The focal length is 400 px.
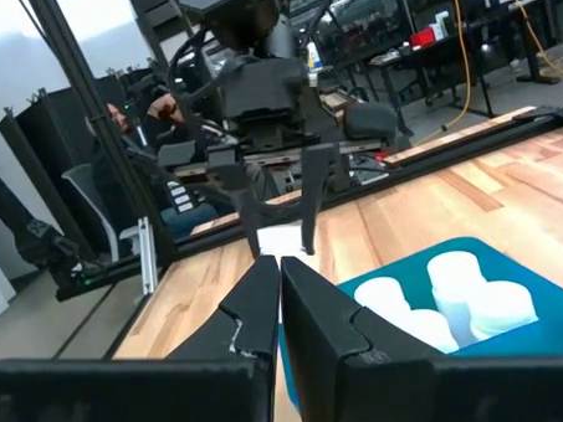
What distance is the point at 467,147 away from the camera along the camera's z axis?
724mm

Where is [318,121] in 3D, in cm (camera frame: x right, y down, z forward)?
(2.7, -6.8, 30.9)

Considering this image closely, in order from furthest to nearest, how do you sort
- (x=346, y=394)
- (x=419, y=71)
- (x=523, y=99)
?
(x=419, y=71), (x=523, y=99), (x=346, y=394)

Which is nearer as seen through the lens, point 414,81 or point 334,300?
point 334,300

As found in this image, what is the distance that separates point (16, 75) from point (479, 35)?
13.884 feet

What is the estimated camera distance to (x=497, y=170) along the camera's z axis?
24.74 inches

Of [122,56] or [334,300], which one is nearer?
[334,300]

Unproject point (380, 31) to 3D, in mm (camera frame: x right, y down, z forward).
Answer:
(927, -1688, 3867)

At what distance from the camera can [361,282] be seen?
0.362 meters

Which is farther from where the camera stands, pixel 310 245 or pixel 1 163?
pixel 1 163

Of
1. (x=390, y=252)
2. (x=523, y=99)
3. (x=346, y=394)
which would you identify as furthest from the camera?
(x=523, y=99)

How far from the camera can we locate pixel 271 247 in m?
0.300

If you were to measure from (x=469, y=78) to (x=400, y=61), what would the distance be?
0.645 metres

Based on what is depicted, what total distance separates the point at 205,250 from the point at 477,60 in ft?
12.472

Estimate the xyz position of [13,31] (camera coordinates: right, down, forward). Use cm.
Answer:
(-245.9, -164.8, 347.0)

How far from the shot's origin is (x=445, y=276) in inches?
12.60

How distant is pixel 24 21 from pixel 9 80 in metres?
0.553

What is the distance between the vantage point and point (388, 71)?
3.692 m

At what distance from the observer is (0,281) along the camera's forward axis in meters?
3.721

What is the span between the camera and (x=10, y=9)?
3420 mm

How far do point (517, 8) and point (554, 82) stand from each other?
724 millimetres

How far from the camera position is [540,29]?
389.9cm

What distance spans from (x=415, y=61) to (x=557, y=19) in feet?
5.305
